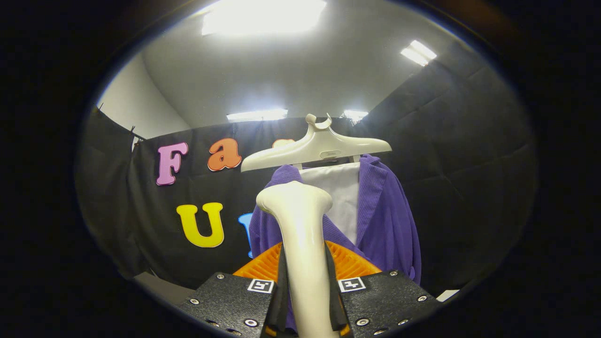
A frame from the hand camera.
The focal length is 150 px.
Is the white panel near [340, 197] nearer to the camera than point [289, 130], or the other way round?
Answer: white panel near [340, 197]
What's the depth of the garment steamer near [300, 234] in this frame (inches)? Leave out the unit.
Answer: 4.9
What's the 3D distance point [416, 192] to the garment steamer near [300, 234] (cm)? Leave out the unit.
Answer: 76.4
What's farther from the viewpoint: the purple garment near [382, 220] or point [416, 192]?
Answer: point [416, 192]
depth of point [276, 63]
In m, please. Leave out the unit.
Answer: 1.554
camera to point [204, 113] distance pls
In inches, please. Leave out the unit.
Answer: 86.8
